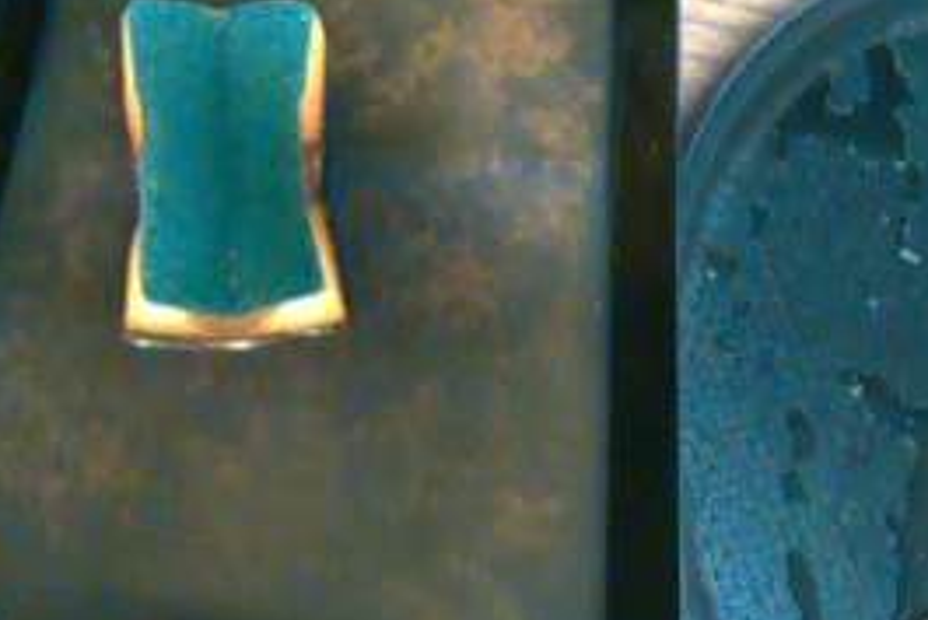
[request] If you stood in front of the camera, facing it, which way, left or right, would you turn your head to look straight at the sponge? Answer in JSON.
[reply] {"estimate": "right"}
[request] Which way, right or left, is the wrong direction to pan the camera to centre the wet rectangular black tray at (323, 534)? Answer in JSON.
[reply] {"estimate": "right"}
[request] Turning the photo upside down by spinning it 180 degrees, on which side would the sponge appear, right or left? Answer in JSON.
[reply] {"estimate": "right"}
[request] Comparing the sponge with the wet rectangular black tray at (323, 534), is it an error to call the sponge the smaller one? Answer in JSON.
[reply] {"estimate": "no"}
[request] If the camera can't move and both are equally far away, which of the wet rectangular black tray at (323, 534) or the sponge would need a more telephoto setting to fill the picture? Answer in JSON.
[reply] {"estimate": "the sponge"}
